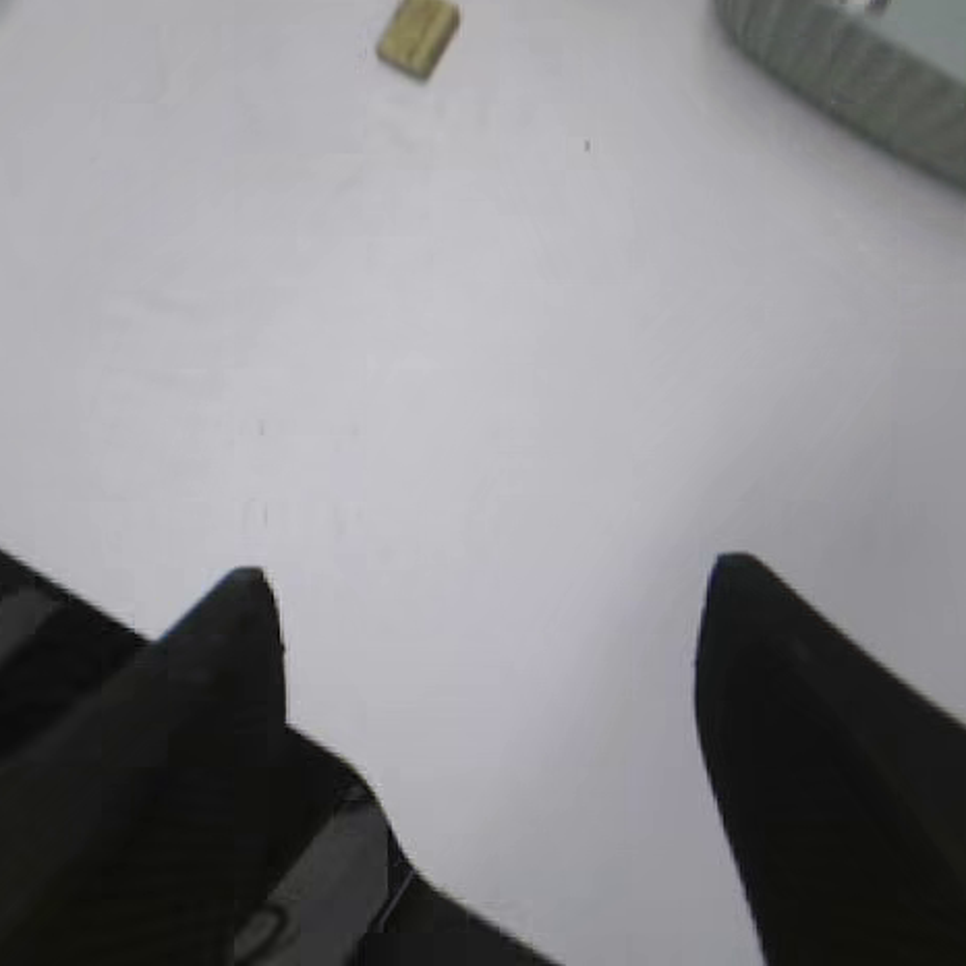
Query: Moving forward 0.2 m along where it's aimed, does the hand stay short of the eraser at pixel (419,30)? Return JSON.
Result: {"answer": true}
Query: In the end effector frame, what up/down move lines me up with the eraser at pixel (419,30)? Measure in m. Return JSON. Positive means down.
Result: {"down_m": -0.051}
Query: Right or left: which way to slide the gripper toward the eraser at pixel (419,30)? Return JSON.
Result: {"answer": "left"}
